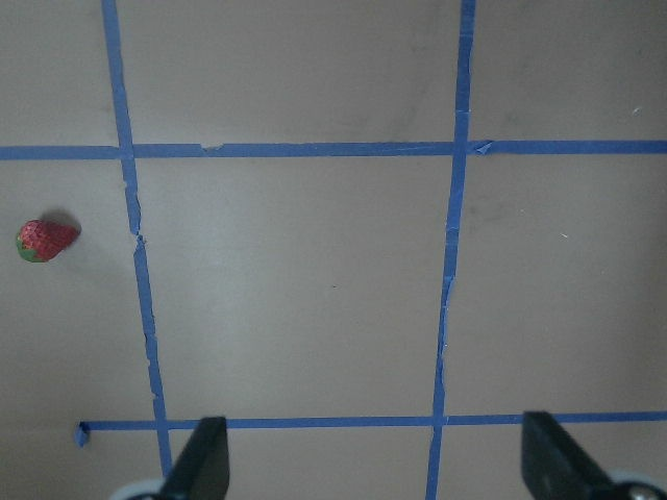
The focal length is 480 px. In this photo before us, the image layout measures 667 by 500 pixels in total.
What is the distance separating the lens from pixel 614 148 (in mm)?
358

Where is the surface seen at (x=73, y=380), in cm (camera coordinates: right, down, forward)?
(-22.2, 10.9, 40.9)

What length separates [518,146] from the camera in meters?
0.356

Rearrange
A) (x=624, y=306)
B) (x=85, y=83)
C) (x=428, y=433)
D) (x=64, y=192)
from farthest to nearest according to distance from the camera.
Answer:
(x=428, y=433)
(x=624, y=306)
(x=64, y=192)
(x=85, y=83)

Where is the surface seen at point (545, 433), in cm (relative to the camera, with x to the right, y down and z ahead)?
(5.7, 4.9, 13.0)

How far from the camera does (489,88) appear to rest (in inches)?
13.51

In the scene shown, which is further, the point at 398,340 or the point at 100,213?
the point at 398,340

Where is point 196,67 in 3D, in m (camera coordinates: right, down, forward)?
(-0.096, -0.128, 0.335)

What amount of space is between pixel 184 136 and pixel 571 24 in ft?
0.922

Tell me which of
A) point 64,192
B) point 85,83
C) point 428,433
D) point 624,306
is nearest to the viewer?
point 85,83

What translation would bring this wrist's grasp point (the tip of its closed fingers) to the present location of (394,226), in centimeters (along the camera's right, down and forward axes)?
(3.4, -7.7, 21.3)

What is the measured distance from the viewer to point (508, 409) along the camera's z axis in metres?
0.428

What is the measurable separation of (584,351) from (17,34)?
19.44 inches

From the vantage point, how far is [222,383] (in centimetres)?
41.3

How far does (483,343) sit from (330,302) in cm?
13.3

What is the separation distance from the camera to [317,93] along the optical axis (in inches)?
13.45

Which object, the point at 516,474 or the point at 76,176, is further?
the point at 516,474

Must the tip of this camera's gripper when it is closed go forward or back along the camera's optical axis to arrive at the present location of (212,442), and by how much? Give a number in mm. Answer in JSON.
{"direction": "back", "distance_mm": 31}

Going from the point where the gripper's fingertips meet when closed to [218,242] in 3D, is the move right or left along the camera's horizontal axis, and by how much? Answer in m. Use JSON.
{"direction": "left", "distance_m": 0.102}

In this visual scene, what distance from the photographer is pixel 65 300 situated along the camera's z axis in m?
0.386

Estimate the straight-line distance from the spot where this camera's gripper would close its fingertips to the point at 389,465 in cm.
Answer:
31.7

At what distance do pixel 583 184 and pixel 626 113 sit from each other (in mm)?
58

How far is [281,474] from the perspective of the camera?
444 millimetres

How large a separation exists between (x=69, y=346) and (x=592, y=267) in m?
0.431

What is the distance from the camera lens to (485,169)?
1.185ft

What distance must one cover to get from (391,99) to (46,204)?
0.267m

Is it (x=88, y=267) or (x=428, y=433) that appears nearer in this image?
(x=88, y=267)
